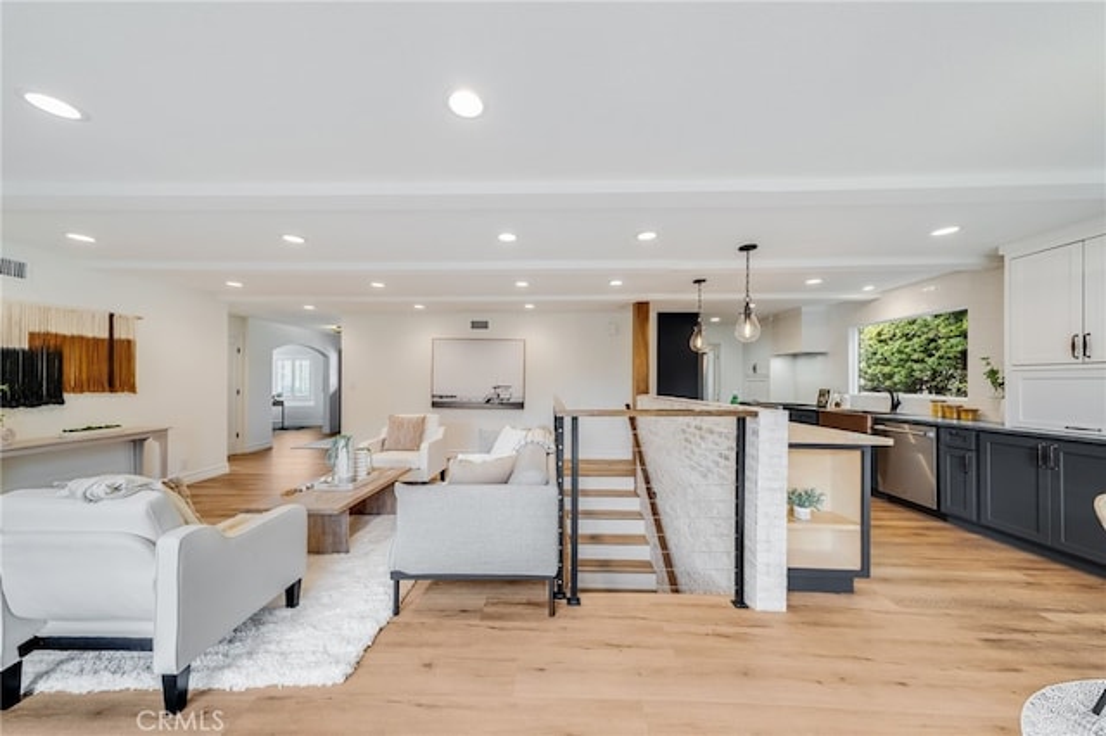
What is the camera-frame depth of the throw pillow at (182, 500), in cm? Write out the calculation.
Edges: (170, 478), (200, 524)
True size across the view ~ 26.0 cm
Size in the image = sqrt((200 - 170)**2 + (524 - 478)**2) = 55 px
Focal length ~ 430 px
Distance from the camera = focal length * true size / size in the image = 430 * 26.0 / 55 = 203.3 cm
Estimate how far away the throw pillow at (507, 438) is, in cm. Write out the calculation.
Edges: (489, 452), (526, 432)
True size across the view ~ 40.4 cm
Size in the image = sqrt((526 - 489)**2 + (452 - 432)**2) = 42 px
Distance from the camera = focal length * true size / size in the image = 430 * 40.4 / 42 = 413.6 cm
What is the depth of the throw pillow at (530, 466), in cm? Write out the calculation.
Edges: (528, 441), (528, 485)
True size across the view ~ 27.0 cm
Size in the image = 485 - 441 = 44 px
Distance from the camera = focal length * true size / size in the image = 430 * 27.0 / 44 = 263.9 cm
